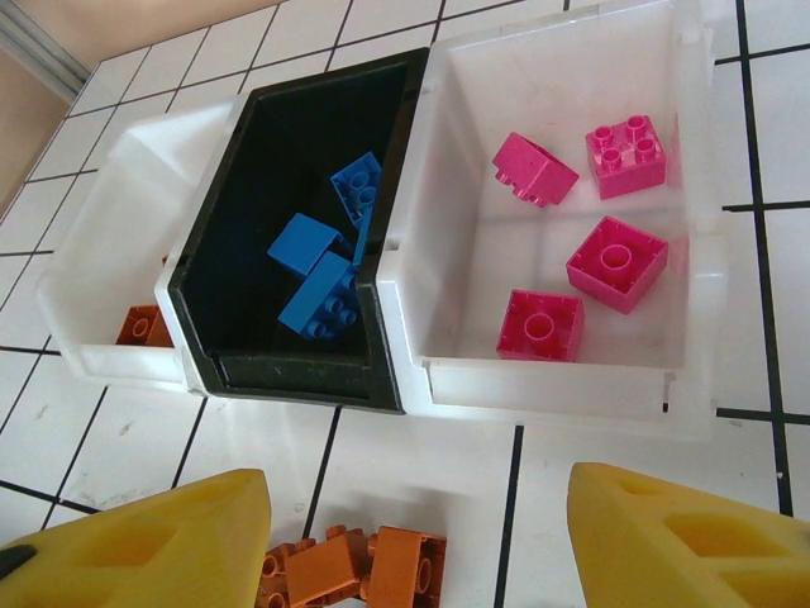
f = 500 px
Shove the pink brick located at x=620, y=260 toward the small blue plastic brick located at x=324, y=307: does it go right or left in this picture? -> left
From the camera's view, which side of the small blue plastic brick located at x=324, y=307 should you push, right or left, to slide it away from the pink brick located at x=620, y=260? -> right
